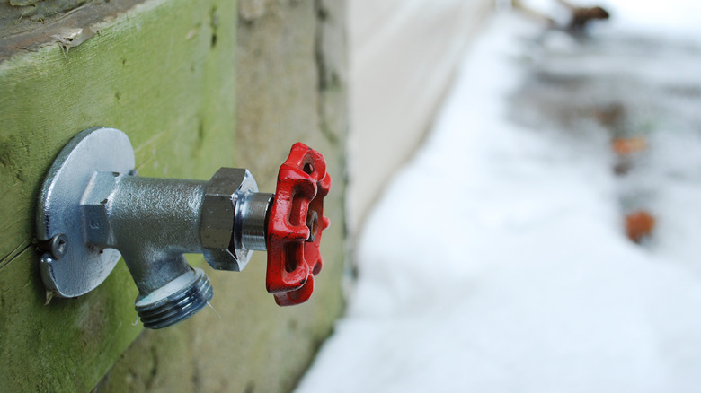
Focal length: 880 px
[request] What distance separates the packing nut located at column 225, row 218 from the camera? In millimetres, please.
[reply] 279
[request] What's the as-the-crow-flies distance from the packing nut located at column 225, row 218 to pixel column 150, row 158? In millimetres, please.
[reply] 72
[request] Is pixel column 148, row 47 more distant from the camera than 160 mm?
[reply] Yes
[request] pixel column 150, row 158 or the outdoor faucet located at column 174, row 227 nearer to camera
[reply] outdoor faucet located at column 174, row 227
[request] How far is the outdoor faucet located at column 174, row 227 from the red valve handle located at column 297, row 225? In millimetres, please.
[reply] 46
